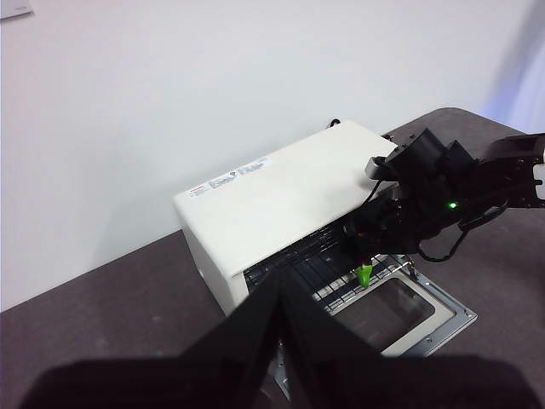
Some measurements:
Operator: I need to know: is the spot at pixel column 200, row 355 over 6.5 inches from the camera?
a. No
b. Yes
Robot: a. No
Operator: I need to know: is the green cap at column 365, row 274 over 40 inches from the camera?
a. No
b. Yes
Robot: a. No
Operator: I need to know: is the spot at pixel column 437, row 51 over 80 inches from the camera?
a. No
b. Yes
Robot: a. No
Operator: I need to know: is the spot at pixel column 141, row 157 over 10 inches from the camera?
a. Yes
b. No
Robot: a. Yes
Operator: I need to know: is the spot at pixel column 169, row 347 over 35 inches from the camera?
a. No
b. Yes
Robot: a. No
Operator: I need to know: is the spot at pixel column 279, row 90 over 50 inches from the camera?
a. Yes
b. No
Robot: b. No
